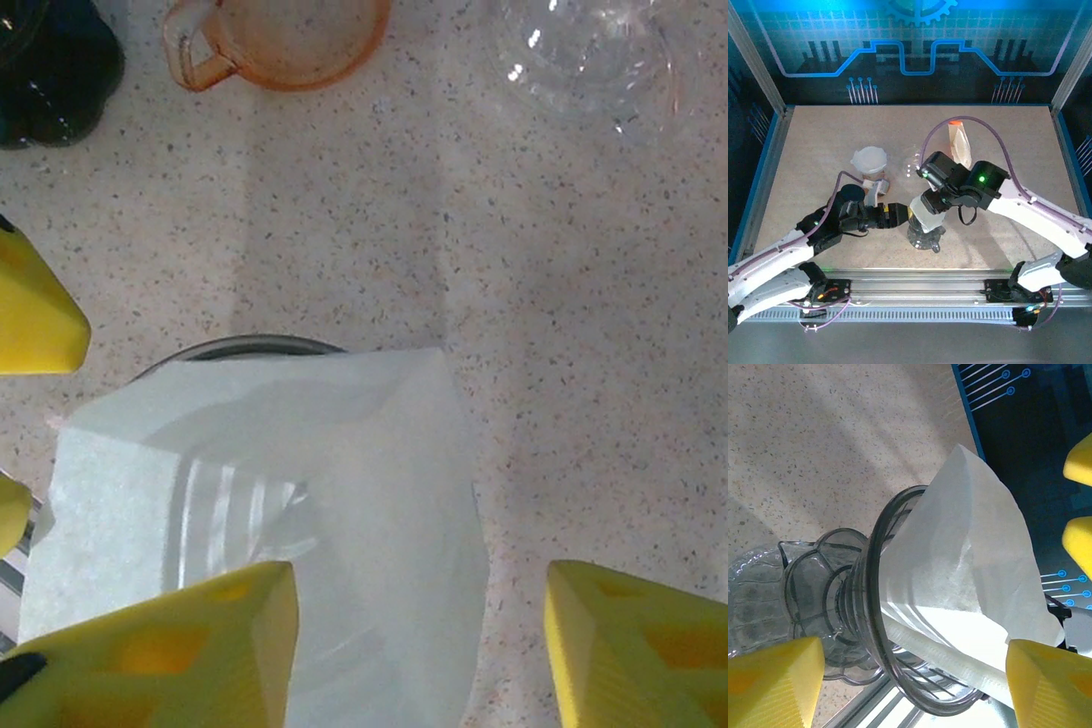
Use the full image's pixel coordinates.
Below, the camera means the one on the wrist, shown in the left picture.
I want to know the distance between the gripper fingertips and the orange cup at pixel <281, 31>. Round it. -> That's about 13 inches.
